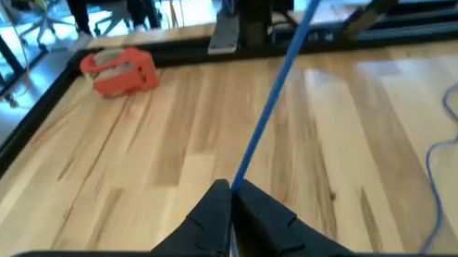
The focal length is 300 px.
Physically, the partly wound spool near x=119, y=69 is about 117 mm in length.
The distance between the camera and the partly wound spool near x=119, y=69 comes out to 486 mm.
